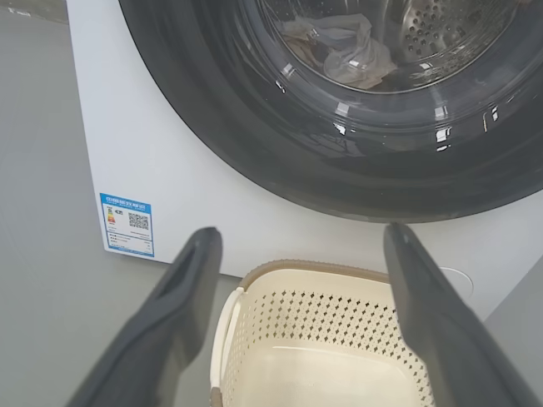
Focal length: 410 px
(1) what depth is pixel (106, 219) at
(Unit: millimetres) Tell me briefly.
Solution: Measured from the camera, pixel (106, 219) is 556 mm away.
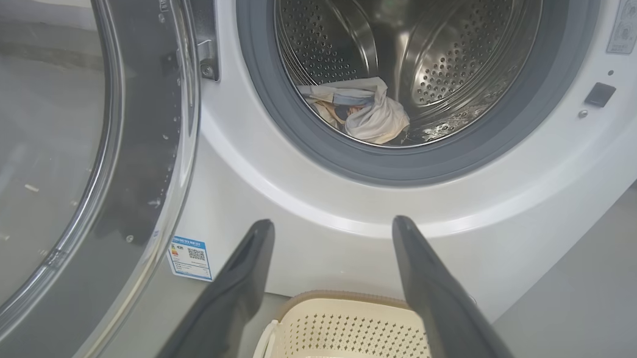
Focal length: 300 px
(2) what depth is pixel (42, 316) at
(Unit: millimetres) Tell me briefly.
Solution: Measured from the camera, pixel (42, 316) is 162 mm away.
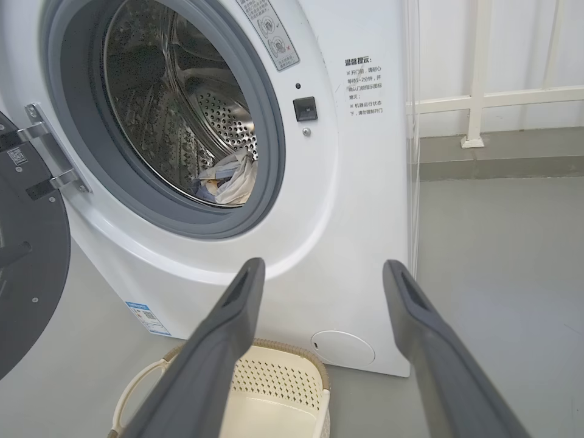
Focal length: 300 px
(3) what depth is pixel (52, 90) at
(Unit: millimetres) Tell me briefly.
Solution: Measured from the camera, pixel (52, 90) is 381 mm away.
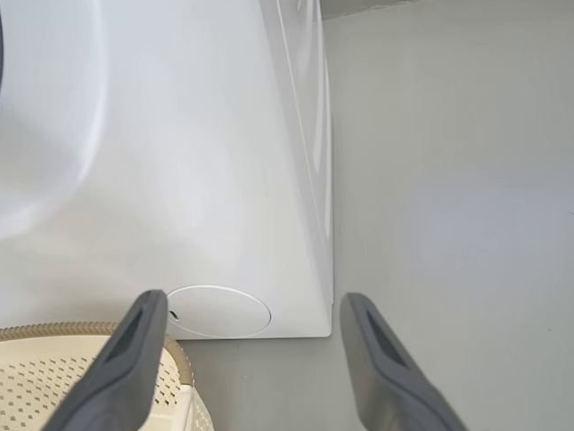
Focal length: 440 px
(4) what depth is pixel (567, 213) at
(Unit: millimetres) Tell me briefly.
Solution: Measured from the camera, pixel (567, 213) is 498 mm away.
